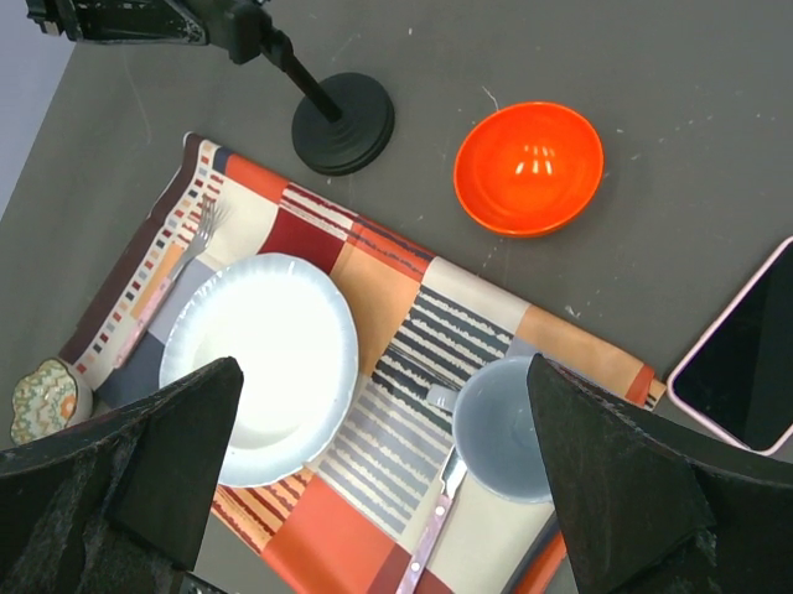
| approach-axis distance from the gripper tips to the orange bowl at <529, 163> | 10.3 in |
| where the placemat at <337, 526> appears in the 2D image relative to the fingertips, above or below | below |
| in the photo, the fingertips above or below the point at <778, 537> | above |
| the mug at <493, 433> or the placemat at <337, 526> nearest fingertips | the mug |
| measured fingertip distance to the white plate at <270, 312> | 13.4 in |
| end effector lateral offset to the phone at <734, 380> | 9.3 in right |
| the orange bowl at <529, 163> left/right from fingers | 4.5 in right |
